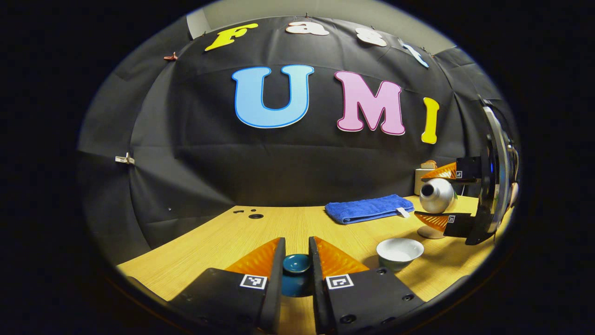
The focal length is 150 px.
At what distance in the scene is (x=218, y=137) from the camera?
1.713 feet

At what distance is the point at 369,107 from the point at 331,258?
0.642 metres

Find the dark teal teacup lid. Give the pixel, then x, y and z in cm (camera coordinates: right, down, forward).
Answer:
(296, 263), at (0.1, 8.5, 9.8)

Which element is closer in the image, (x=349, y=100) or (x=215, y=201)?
(x=349, y=100)

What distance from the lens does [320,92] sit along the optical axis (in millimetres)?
506

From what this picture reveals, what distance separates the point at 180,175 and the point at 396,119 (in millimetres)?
1002

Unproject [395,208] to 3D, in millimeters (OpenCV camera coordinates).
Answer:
(362, 157, 440)

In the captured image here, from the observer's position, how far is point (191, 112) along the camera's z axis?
18.78 inches

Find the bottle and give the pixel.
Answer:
[437,195]

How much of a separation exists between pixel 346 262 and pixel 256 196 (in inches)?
22.54

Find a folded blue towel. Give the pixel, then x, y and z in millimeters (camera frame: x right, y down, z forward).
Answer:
[366, 208], at (258, 155, 483)

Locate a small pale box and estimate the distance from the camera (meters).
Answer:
(418,187), 0.619 meters

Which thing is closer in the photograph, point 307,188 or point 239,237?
point 239,237

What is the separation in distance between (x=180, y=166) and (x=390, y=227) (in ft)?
2.637

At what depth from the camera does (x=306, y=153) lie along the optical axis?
0.572 m

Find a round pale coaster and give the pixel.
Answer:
[429, 231]

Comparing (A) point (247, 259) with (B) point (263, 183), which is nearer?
(A) point (247, 259)

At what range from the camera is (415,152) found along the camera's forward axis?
23.49 inches

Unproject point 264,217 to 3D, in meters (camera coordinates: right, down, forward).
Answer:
(-0.113, 0.192, 0.505)

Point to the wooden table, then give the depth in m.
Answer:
(209,251), 0.230 m

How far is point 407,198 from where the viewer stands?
0.612 m

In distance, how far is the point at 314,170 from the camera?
594 millimetres

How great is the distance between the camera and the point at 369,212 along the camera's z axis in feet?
1.442
